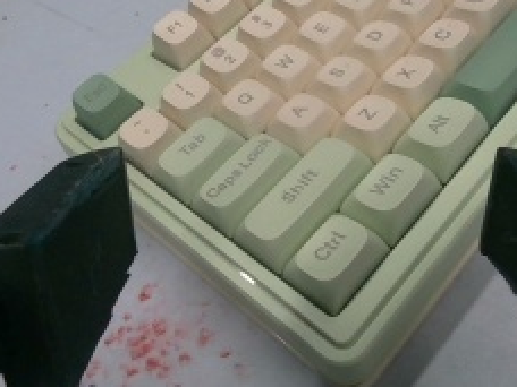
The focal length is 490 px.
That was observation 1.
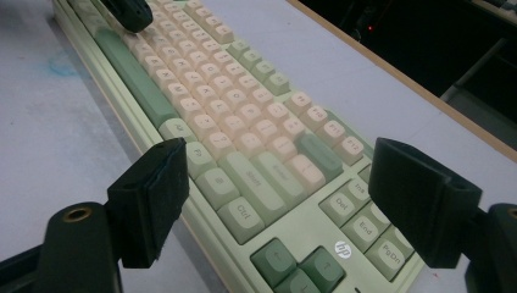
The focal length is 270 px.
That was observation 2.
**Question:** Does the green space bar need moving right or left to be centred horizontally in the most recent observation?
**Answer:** right

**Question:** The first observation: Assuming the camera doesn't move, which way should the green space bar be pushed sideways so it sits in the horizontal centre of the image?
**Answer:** left

